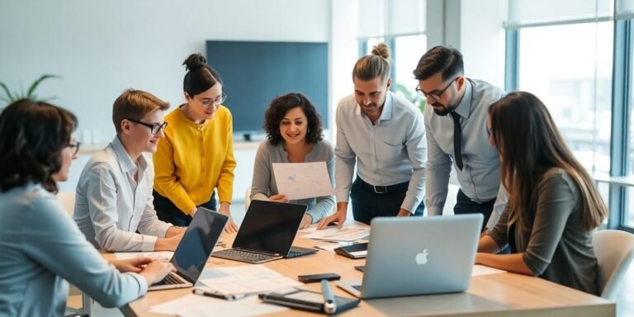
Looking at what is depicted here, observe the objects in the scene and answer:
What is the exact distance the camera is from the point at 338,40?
871cm

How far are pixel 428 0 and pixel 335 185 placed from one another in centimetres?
280

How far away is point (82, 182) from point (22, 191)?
0.86m

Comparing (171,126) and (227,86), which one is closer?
(171,126)

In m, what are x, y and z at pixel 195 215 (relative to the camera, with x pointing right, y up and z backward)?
(-0.43, -0.20, -2.67)

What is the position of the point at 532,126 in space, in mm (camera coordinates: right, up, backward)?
(713, 105, -2518)

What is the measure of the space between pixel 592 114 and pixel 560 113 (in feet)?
1.55

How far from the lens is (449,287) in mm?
2312

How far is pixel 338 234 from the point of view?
331 cm

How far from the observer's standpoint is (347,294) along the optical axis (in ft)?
7.59

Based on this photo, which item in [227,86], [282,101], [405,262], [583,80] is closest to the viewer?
[405,262]

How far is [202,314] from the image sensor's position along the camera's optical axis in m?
2.13

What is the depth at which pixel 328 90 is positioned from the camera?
873 cm

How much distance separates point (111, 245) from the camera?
2887 mm

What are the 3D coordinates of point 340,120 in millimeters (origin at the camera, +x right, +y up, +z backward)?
(117, 187, -3801)

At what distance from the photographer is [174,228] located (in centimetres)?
322

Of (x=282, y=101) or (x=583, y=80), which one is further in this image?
(x=583, y=80)

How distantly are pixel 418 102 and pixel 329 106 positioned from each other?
1.58 m

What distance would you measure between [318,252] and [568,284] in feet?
3.08

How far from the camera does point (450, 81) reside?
3.17 meters

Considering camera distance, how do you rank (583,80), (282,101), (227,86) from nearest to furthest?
(282,101), (583,80), (227,86)

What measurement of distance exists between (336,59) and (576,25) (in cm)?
375

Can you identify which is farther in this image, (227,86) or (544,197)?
(227,86)
